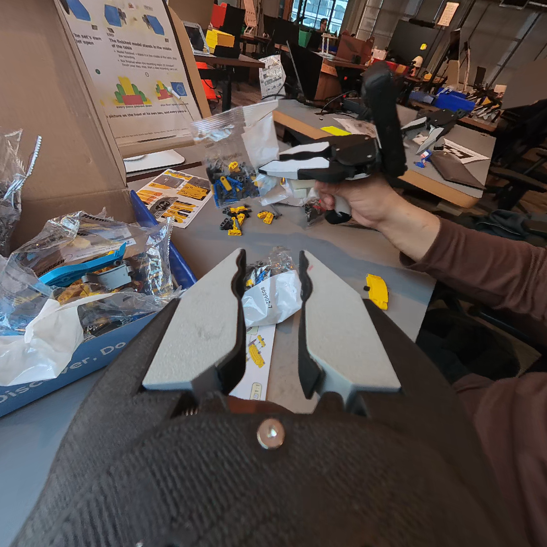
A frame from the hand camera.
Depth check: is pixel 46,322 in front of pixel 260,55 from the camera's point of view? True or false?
True
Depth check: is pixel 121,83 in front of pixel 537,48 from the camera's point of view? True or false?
True
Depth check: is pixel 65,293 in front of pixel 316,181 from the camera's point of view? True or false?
True
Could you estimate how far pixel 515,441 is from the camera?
0.230 meters
